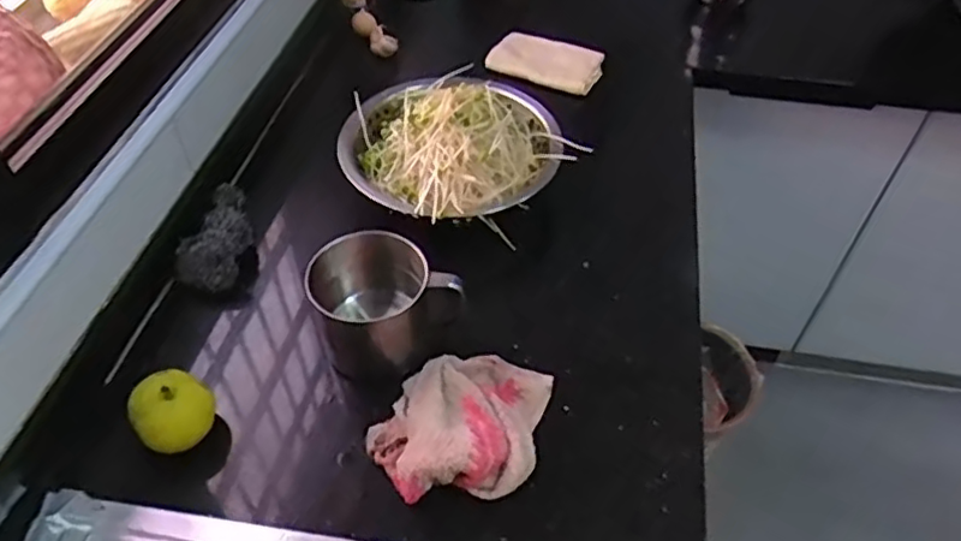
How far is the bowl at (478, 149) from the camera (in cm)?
87.8
